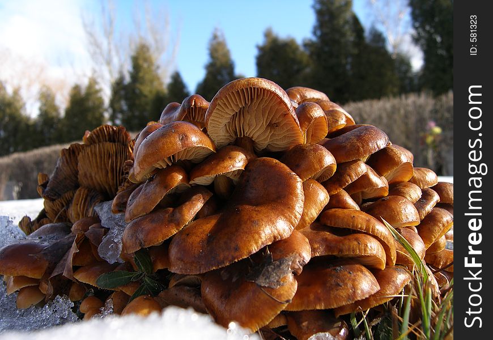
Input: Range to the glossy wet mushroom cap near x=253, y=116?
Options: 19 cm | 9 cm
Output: 19 cm
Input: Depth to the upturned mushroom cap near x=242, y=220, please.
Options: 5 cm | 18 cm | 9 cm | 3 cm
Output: 18 cm
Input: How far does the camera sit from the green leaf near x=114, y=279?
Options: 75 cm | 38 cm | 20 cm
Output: 20 cm
